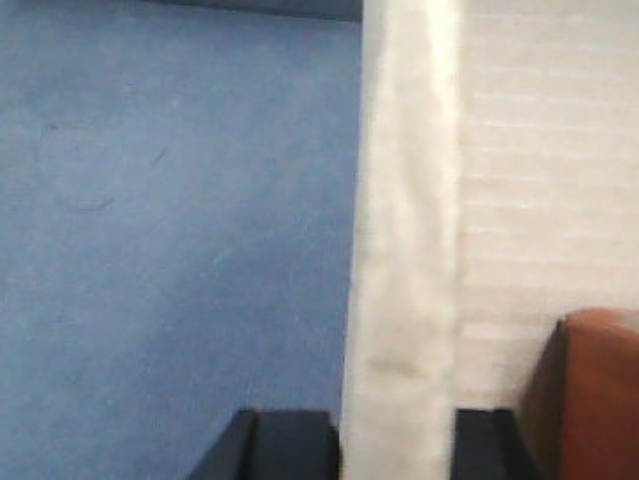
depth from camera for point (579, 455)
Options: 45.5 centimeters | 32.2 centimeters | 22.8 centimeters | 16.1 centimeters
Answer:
22.8 centimeters
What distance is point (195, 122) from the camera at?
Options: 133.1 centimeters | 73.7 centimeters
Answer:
73.7 centimeters
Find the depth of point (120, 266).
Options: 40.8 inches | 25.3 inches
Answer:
25.3 inches
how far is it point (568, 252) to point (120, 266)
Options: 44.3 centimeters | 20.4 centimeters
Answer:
44.3 centimeters
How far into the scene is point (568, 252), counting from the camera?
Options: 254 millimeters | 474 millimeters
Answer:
254 millimeters
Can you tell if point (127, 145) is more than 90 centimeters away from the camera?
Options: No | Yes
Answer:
No
